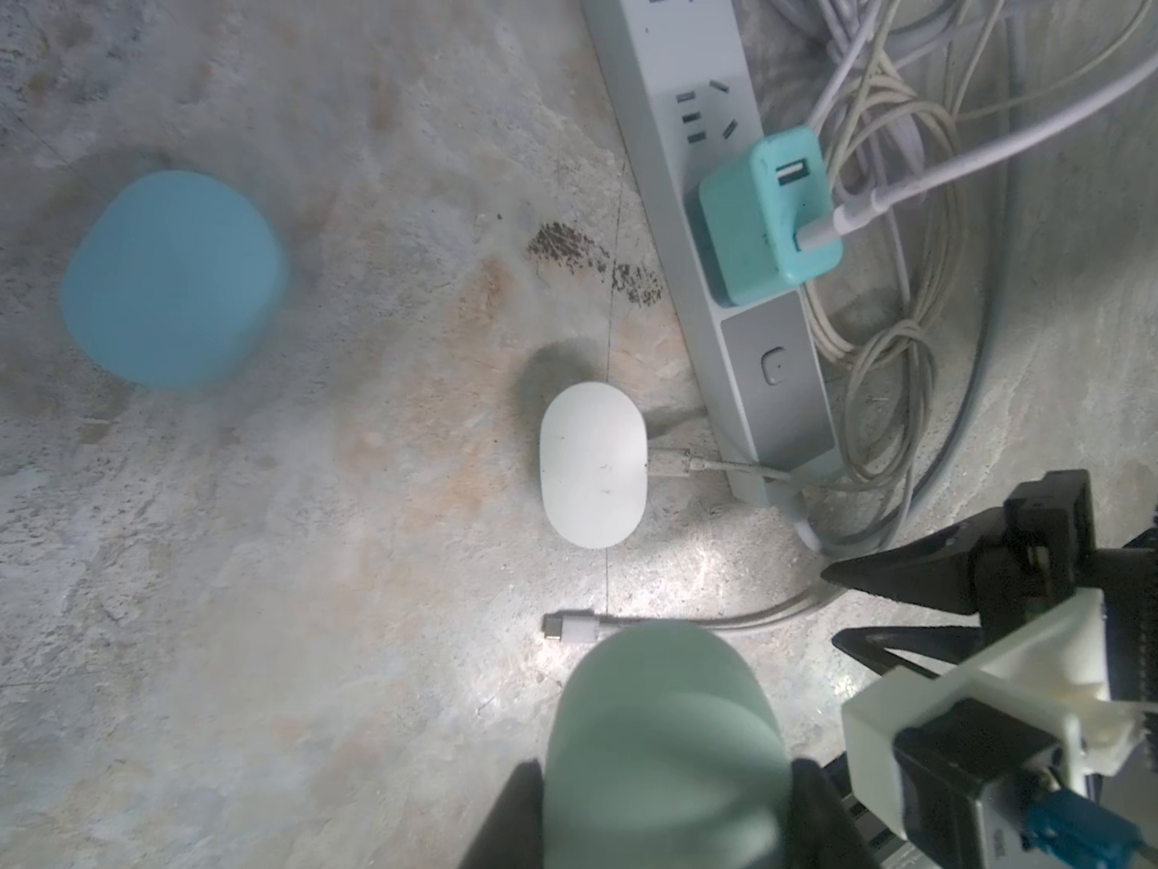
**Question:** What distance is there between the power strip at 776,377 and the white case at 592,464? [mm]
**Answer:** Roughly 84 mm.

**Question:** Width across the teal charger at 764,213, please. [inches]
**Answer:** Roughly 1.7 in.

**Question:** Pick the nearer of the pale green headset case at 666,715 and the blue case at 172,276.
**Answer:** The pale green headset case.

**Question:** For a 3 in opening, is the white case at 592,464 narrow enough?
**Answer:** Yes.

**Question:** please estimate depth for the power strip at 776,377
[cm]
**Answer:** Roughly 21.8 cm.

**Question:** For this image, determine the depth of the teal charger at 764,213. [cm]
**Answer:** Roughly 15.9 cm.

